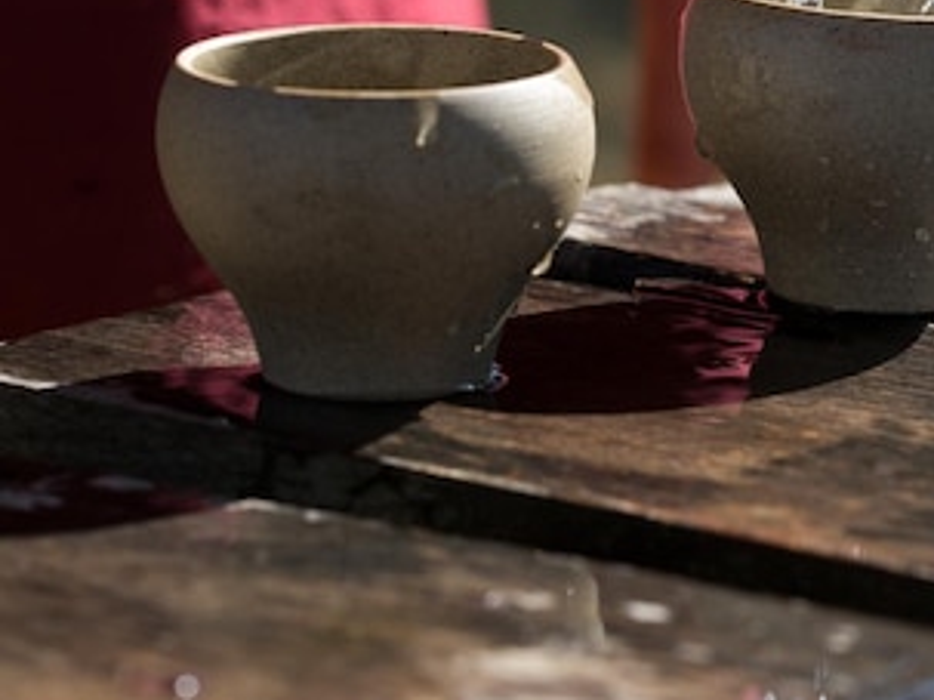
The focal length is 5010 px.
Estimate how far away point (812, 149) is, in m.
1.058
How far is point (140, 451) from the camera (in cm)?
98.1
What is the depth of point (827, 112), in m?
1.051
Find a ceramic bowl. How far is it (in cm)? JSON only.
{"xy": [374, 192], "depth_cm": 97.5}
